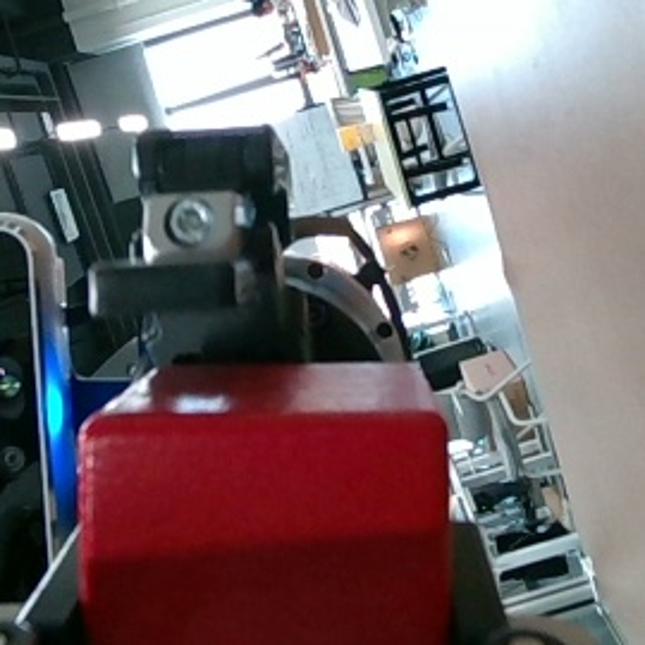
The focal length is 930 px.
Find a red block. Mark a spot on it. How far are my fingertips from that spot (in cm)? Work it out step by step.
Where the fingertips would meet: at (289, 567), depth ≈ 16.4 cm
Red block: at (266, 524), depth ≈ 12.4 cm
Forward = object depth − fingertip depth = 12.4 − 16.4 = -4.0 cm
Right of the fingertips ≈ 0.0 cm
Down from the fingertips ≈ -2.0 cm
Total distance = √(forward² + right² + down²) = √((-4.0)² + 0.0² + (-2.0)²) = 4.5 cm
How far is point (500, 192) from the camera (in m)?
1.15
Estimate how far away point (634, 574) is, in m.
1.02
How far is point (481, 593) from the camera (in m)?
0.13
